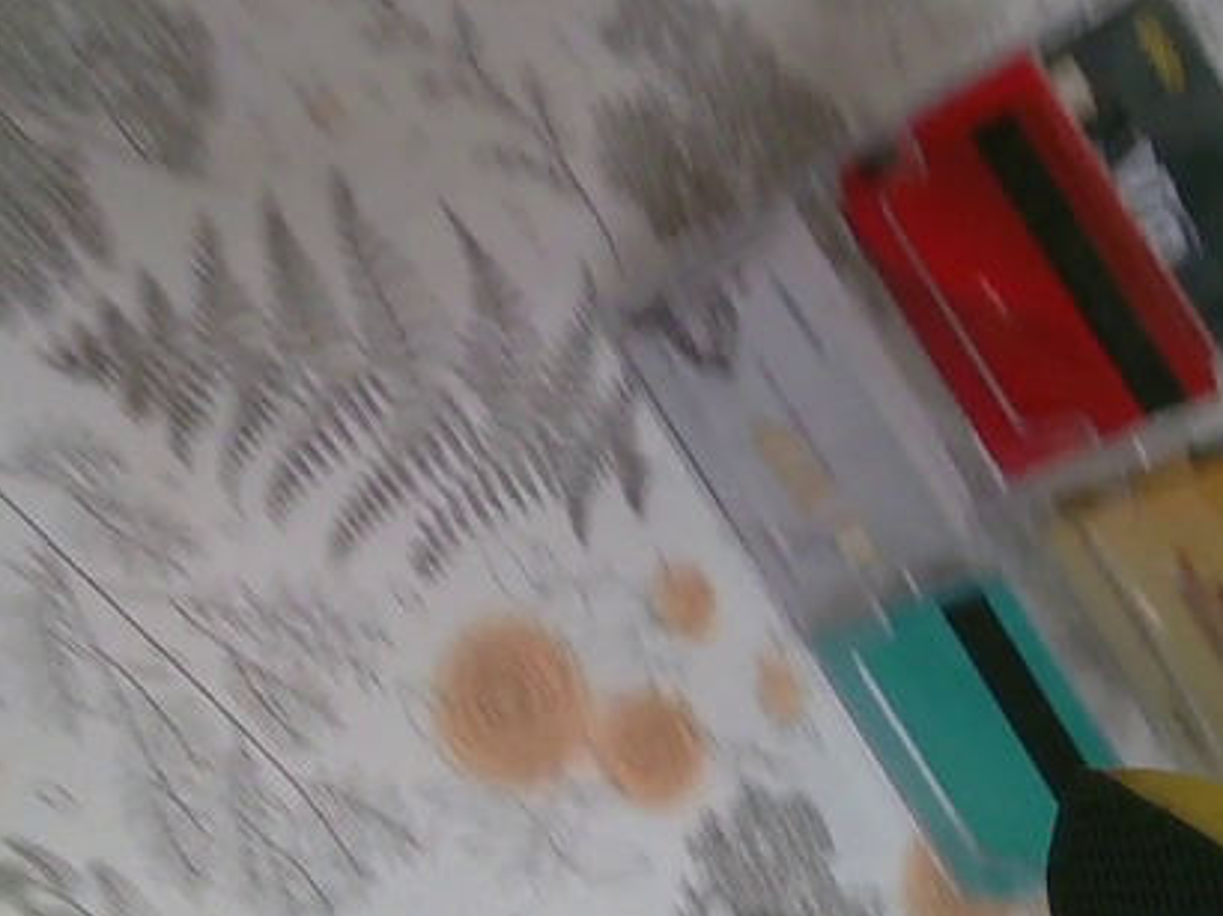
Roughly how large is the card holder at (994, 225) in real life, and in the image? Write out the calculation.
True size ≈ 9.2 cm
Edge pixels: (924, 113), (1123, 432)
Size in pixels = √((1123 − 924)² + (432 − 113)²) = 376 px
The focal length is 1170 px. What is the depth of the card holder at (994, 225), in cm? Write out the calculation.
Depth = focal length × true size ÷ size in pixels = 1170 × 9.2 ÷ 376 = 28.6 cm
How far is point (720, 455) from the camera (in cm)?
31.5
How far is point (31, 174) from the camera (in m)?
0.274
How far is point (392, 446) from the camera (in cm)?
29.2
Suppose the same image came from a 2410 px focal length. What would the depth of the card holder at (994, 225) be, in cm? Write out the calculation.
Depth = focal length × true size ÷ size in pixels = 2410 × 9.2 ÷ 376 = 59.0 cm
